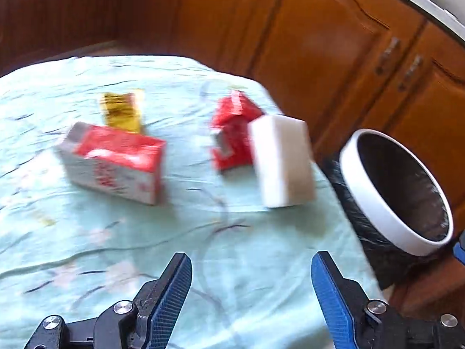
If the white foam block at (281, 146) and the yellow wrapper are sorted by x with reverse=False, which ends up last, the yellow wrapper or the white foam block at (281, 146)?
Answer: the white foam block
If a person looks straight into the lens, is the white foam block at (281, 146) on their left side relative to the yellow wrapper?
Answer: yes
